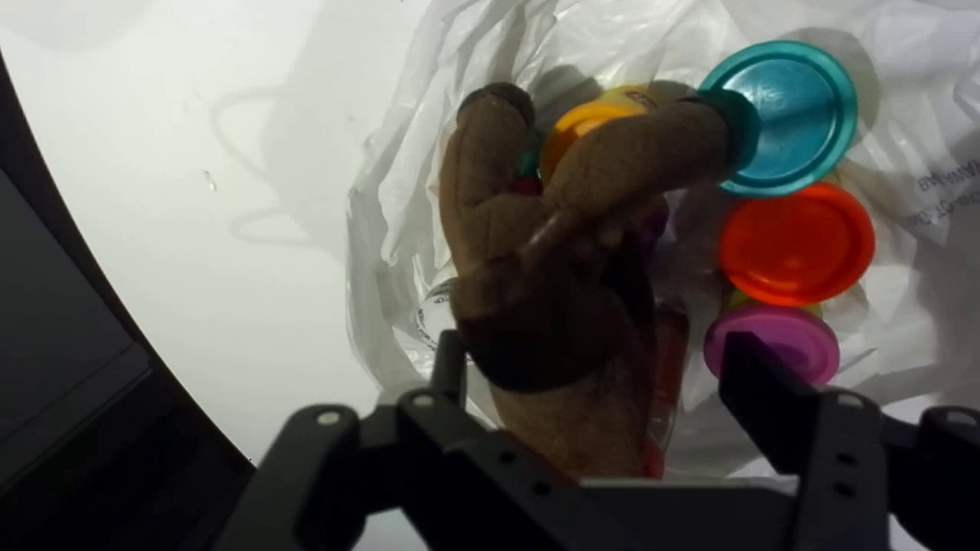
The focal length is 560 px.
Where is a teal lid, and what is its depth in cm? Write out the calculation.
Location: (784, 75)
Edge pixels: (765, 43), (800, 188)
Apparent size = sqrt((800 - 765)^2 + (188 - 43)^2) = 149 px
Actual size: about 4.8 cm
Distance from the camera = focal length * actual size / apparent size = 560 * 4.8 / 149 = 18.0 cm
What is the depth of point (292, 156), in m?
0.349
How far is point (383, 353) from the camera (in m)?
0.286
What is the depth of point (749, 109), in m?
0.186
